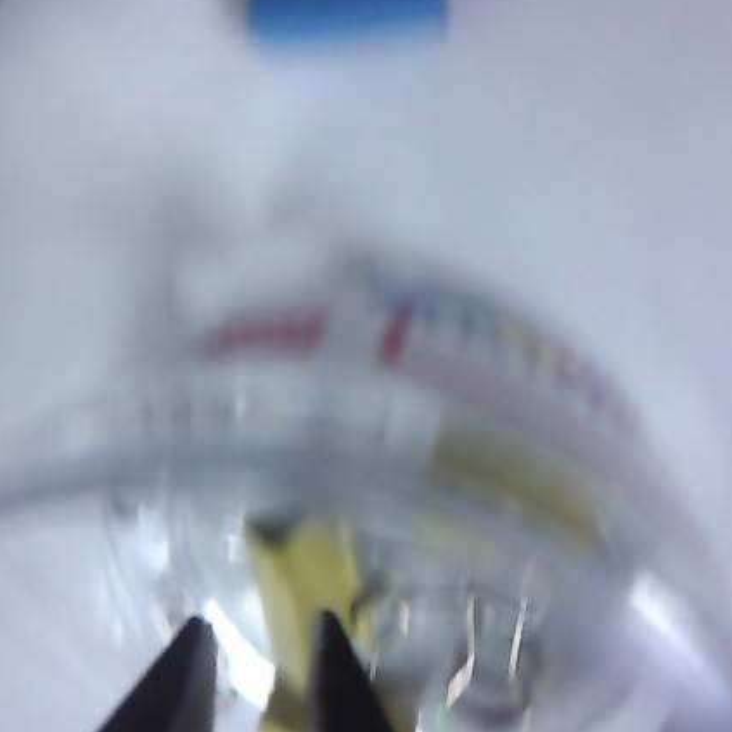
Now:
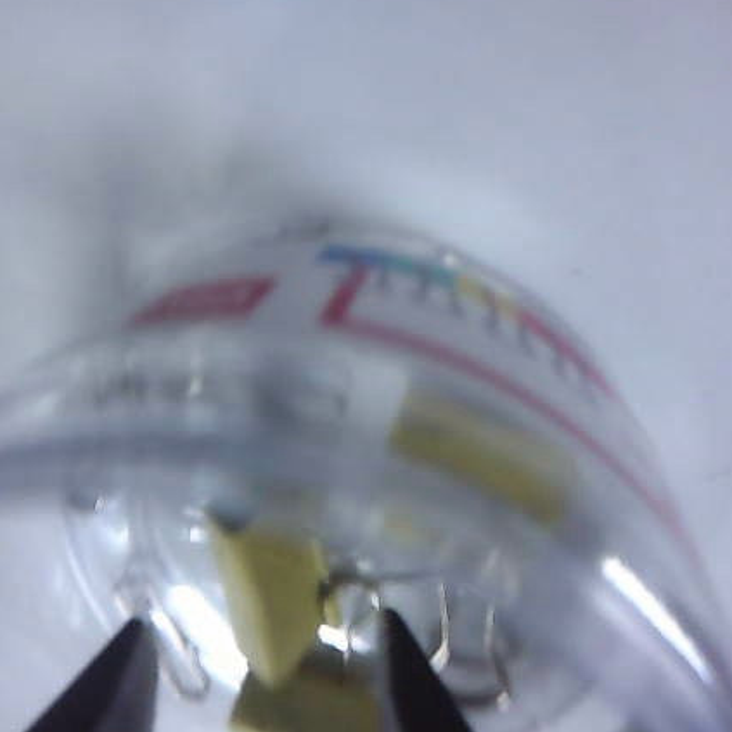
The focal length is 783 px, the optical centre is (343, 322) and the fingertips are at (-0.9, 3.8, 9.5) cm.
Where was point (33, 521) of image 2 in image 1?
[80, 536]
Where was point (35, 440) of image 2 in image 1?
[92, 457]
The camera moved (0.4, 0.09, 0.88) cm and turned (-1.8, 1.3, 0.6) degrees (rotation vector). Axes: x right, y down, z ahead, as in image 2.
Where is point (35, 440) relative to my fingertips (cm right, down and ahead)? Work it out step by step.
Match in image 1: (92, 457)
Lens distortion: small
Corrected for the turn = (92, 457) rotated by (1.8, -1.3, -0.6) degrees = (75, 435)
Parallax in x = 75 - 35 = 40 px
Pixels from centre = 75 - 343 = -268 px
Depth = (focal length * move right - pixels from centre * move ahead) / parallax = (783 * 0.4 - (-268) * 0.88) / 40 = (313.2 - (-235.84)) / 40 = 549.04 / 40 = 13.7 cm
Right of the camera = (x - centre x) * depth / focal length = (35 - 343) * 13.7 / 783 = -5.4 cm
Down from the camera = (y - centre y) * depth / focal length = (440 - 322) * 13.7 / 783 = 2.1 cm
Offset = (right, down, depth) - fingertips = (-5.4, 2.1, 13.7) - (-0.9, 3.8, 9.5) = (-4.5, -1.7, 4.2) cm
Would the fingertips close on that exact spot? no
